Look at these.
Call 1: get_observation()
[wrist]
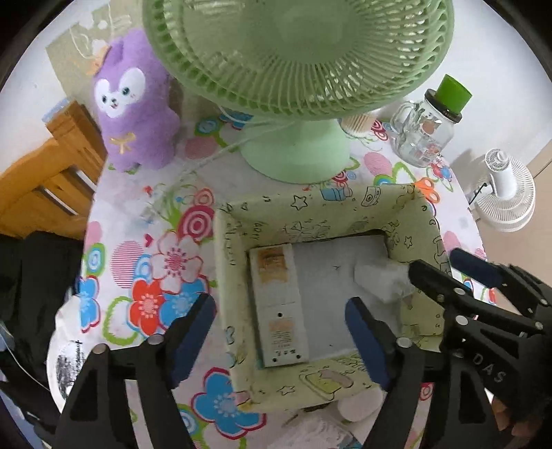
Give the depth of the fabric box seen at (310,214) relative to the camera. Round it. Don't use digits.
seventeen centimetres

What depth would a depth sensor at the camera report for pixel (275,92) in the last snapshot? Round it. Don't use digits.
twelve centimetres

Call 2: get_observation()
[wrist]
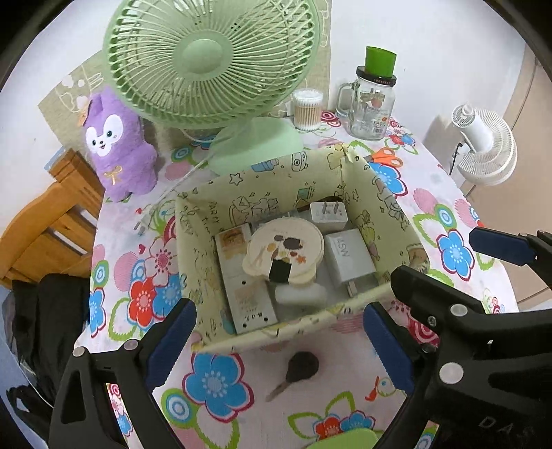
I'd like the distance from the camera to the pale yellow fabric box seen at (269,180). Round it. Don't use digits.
twenty-one centimetres

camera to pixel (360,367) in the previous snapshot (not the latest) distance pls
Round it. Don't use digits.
fourteen centimetres

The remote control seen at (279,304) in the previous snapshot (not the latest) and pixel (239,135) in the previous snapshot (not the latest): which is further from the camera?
pixel (239,135) in the previous snapshot (not the latest)

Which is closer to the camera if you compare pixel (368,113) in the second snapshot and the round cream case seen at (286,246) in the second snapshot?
the round cream case seen at (286,246) in the second snapshot

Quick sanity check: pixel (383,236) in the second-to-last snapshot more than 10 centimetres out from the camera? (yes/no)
yes

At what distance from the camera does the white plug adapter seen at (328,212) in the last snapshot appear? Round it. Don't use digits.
twenty-two centimetres

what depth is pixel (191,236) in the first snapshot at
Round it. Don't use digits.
twenty-four centimetres

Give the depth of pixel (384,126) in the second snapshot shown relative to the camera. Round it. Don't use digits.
thirty-two centimetres

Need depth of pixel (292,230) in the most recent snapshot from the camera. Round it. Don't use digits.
twenty-one centimetres

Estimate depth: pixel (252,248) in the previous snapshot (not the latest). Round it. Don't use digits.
twenty-one centimetres

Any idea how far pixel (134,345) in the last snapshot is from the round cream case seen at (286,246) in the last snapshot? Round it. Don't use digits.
fifteen centimetres

